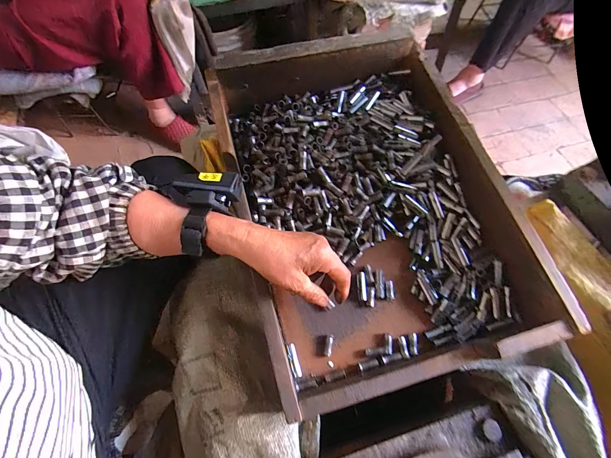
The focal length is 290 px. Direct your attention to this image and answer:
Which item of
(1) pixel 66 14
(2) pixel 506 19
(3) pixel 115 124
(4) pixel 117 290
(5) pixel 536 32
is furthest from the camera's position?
(5) pixel 536 32

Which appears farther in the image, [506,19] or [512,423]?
[506,19]

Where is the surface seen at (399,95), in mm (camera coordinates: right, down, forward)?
(147, -208, 459)

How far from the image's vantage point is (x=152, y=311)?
1.432ft

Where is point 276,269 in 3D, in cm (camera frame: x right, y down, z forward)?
(-3.0, 4.1, 30.2)

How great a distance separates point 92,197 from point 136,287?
0.569 ft

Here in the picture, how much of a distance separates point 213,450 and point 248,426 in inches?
1.78

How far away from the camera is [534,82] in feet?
4.03

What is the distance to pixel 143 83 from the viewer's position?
0.85 metres

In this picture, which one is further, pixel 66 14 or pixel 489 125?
pixel 489 125

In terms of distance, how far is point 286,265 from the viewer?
30.3cm

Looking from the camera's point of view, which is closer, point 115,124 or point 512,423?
point 512,423

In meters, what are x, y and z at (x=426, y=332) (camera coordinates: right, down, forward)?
(0.156, 0.134, 0.380)

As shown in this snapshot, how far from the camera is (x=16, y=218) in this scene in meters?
0.24

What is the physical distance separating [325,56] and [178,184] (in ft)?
0.93

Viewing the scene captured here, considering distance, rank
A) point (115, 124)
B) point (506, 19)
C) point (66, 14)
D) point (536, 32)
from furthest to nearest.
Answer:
point (536, 32), point (115, 124), point (506, 19), point (66, 14)

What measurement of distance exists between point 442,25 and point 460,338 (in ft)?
3.72

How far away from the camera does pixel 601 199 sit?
464 mm

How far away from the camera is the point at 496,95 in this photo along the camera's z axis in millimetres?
1176

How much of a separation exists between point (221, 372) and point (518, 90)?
58.08 inches

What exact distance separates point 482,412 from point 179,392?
1.164 feet

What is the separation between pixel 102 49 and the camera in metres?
0.75

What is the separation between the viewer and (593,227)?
47.6cm
